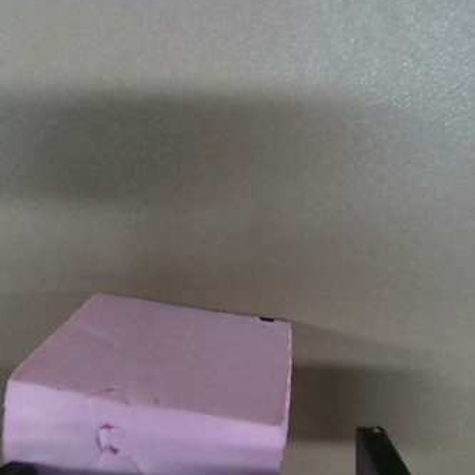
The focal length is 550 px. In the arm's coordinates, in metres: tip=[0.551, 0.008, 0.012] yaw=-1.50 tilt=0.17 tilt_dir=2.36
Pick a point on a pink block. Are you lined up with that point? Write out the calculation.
Pink block: at (147, 411)
Where the gripper would land: (195, 435)
Error right in the picture ≈ -0.003 m
Error up in the picture ≈ 0.032 m
Picture right, in the arm's axes = (cos(yaw), sin(yaw)) = (cos(-1.50), sin(-1.50)) = (0.071, -0.997)
Picture up, in the arm's axes = (-sin(yaw), cos(yaw)) = (0.997, 0.071)
Move = error right · picture right + error up · picture up = -0.003 · (0.071, -0.997) + 0.032 · (0.997, 0.071) = (0.032, 0.005) m
Target = tip + move = (0.551, 0.008) + (0.032, 0.005) = (0.583, 0.013) m
Length of the move = √(0.032² + 0.005²) = 0.032 m
Lined up (within 0.02 m)? 0.032 ≥ 0.02, so no
